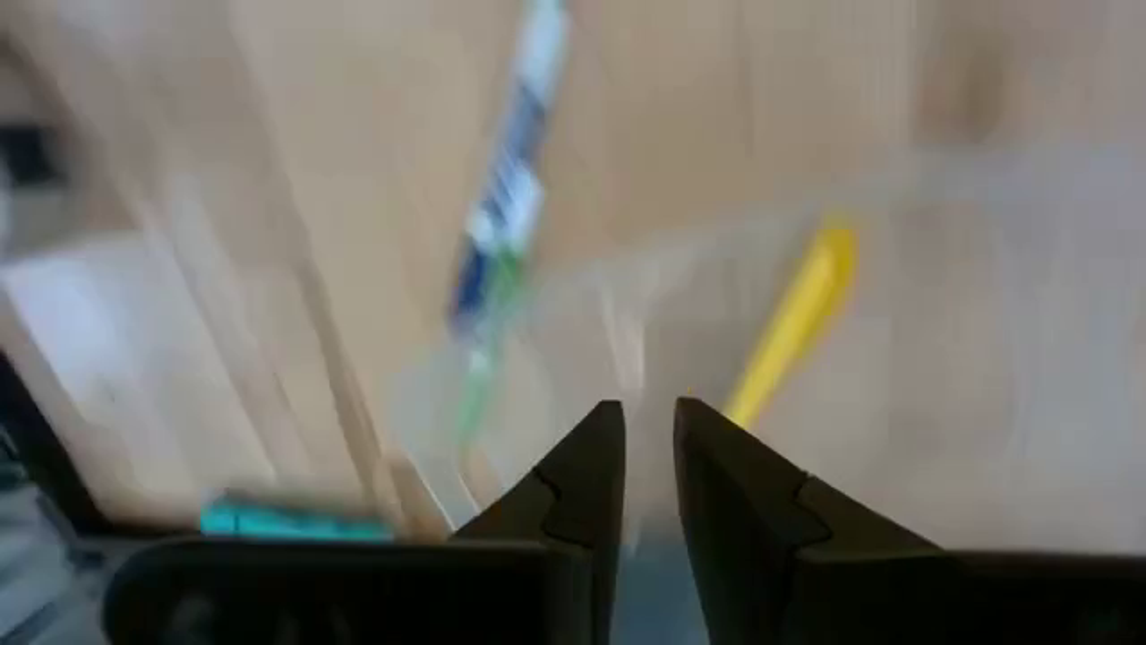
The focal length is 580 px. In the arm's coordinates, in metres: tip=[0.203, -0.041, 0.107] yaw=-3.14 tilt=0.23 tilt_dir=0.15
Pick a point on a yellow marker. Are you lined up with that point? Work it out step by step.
Yellow marker: pixel (813, 296)
Where the gripper would land: (679, 263)
Gap right in the image ≈ 0.050 m
Gap up in the image ≈ -0.009 m
Image right, in the arm's axes = (cos(yaw), sin(yaw)) = (cos(-3.14), sin(-3.14)) = (-1.000, -0.002)
Image up, in the arm's axes = (-sin(yaw), cos(yaw)) = (0.002, -1.000)
Move = gap right × image right + gap up × image up = 0.050 × (-1.000, -0.002) + (-0.009) × (0.002, -1.000) = (-0.050, 0.009) m
Target = tip + move = (0.203, -0.041) + (-0.050, 0.009) = (0.153, -0.032) m
Distance to move = √((-0.050)² + 0.009²) = 0.051 m
Lined up (within 0.02 m)? 0.051 ≥ 0.02, so no
